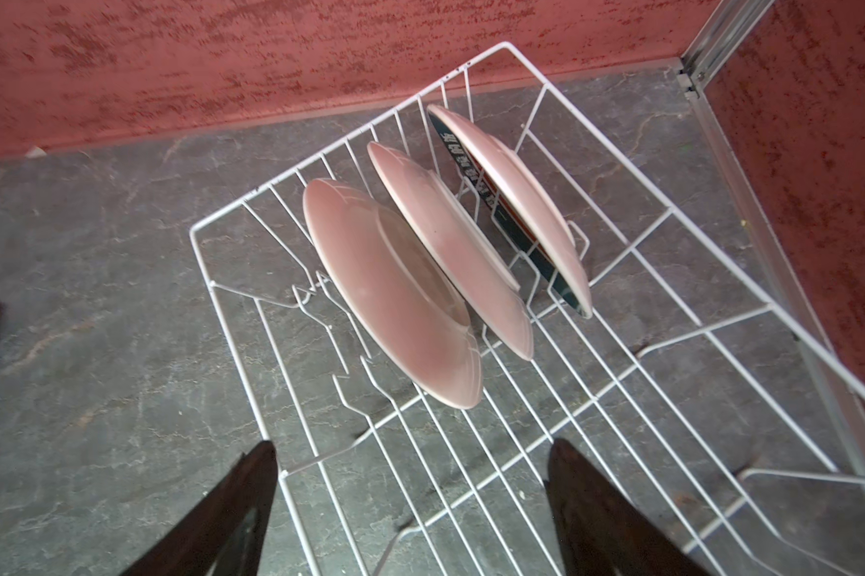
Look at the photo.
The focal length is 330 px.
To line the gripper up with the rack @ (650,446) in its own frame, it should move 21.5 cm to the right and 16.9 cm down.
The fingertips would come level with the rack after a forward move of 13.1 cm.
